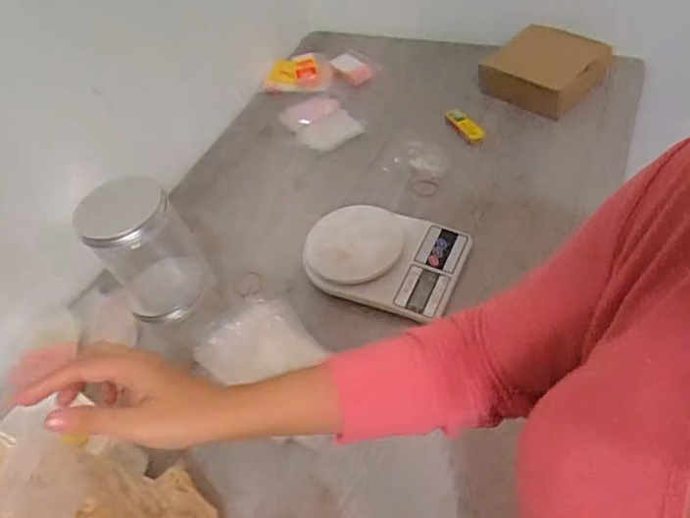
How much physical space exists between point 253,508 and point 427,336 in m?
0.327

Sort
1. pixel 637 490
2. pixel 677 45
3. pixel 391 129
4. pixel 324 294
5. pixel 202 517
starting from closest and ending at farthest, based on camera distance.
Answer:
1. pixel 637 490
2. pixel 202 517
3. pixel 324 294
4. pixel 391 129
5. pixel 677 45

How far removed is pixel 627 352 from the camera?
261 mm

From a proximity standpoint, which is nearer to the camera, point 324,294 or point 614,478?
point 614,478

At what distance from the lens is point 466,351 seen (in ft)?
1.268

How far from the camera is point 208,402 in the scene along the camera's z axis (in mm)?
361

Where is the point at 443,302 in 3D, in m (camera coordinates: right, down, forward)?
(0.130, 0.057, 0.712)

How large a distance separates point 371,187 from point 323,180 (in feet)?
0.273

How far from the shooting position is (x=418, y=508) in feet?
1.819

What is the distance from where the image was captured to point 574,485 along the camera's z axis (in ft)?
0.890

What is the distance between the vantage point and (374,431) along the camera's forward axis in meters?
0.408

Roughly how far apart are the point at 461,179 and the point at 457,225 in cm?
16.3

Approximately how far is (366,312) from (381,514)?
0.812 feet

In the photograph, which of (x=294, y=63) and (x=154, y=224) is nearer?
(x=154, y=224)

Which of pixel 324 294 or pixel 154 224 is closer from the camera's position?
pixel 154 224

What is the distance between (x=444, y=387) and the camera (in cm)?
39.2

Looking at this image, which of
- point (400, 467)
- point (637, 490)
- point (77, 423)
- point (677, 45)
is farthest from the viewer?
point (677, 45)

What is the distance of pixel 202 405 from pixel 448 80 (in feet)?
2.899

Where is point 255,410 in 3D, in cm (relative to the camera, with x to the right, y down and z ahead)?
(-5.9, 10.1, 37.0)

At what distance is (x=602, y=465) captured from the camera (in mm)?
258

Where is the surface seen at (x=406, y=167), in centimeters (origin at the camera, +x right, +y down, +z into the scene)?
(10.0, -14.9, 88.8)

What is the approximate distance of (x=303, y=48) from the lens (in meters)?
1.143

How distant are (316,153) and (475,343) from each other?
24.52 inches
